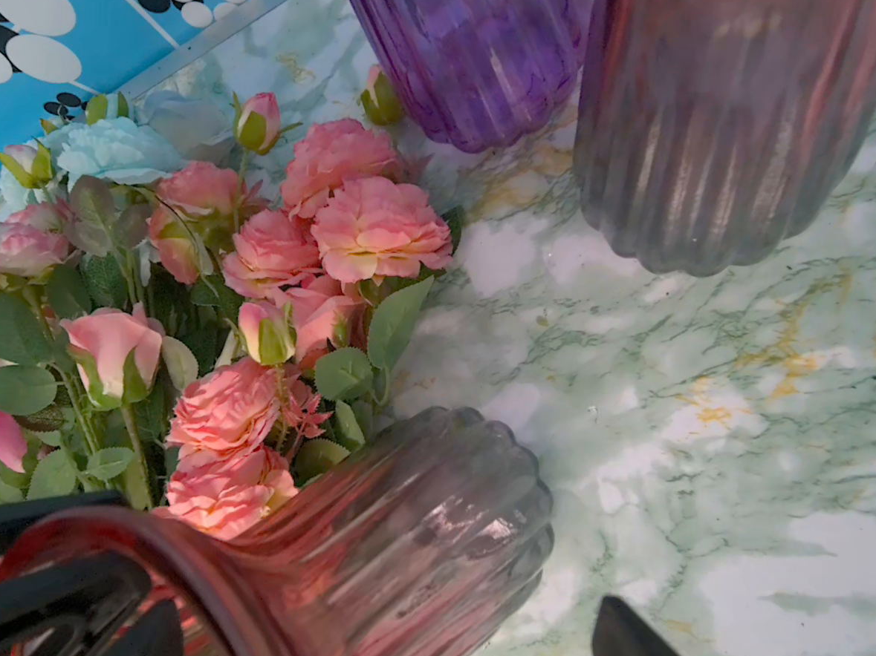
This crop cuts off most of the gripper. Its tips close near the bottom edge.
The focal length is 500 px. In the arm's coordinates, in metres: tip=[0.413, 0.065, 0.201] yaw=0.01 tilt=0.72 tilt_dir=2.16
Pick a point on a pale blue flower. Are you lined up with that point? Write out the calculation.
Pale blue flower: pixel (116, 150)
Where the gripper would land, going straight down: (531, 487)
Gap right in the image ≈ -0.211 m
Gap up in the image ≈ 0.175 m
Image right, in the arm's axes = (cos(yaw), sin(yaw)) = (cos(0.01), sin(0.01)) = (1.000, 0.010)
Image up, in the arm's axes = (-sin(yaw), cos(yaw)) = (-0.010, 1.000)
Move = gap right · image right + gap up · image up = -0.211 · (1.000, 0.010) + 0.175 · (-0.010, 1.000) = (-0.213, 0.173) m
Target = tip + move = (0.413, 0.065) + (-0.213, 0.173) = (0.200, 0.238) m
Length of the move = √((-0.213)² + 0.173²) = 0.274 m
Lined up (within 0.02 m)? 0.274 ≥ 0.02, so no
